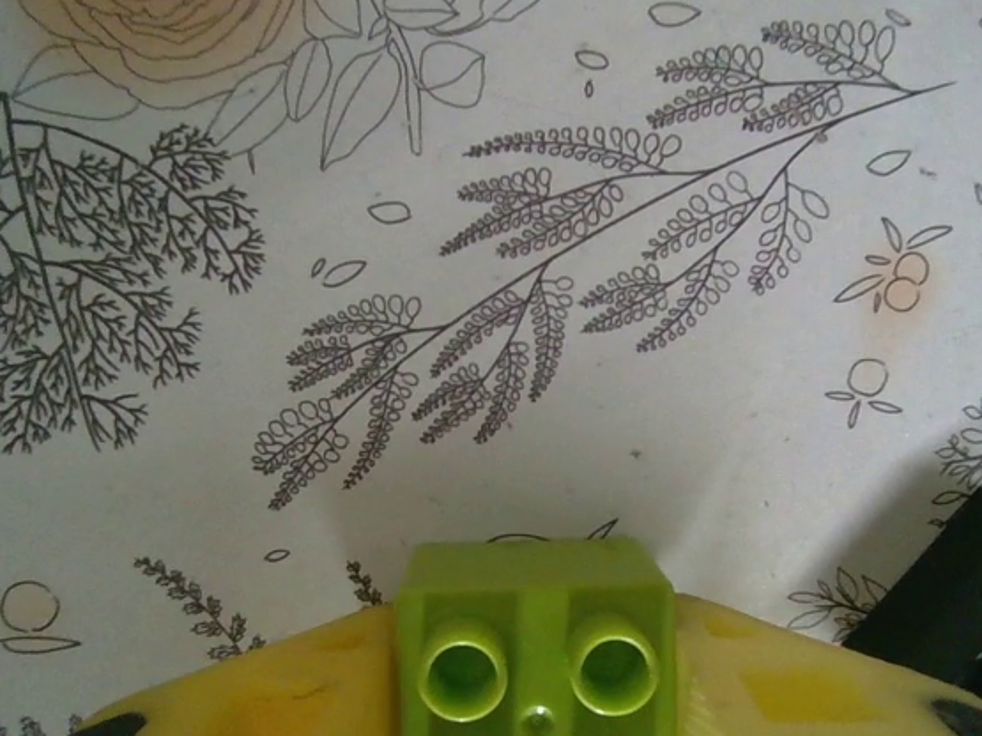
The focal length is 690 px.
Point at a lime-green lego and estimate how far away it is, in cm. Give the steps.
Position in the image: (538, 680)
Edge pixels: (400, 675), (674, 670)
Apparent span = √((674 − 400)² + (675 − 670)²) = 274 px
Real span ≈ 3.0 cm
Distance = focal length × real span ÷ apparent span = 690 × 3.0 ÷ 274 = 7.6 cm
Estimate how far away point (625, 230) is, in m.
0.095
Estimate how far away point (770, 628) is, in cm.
7.9
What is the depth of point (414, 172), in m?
0.093
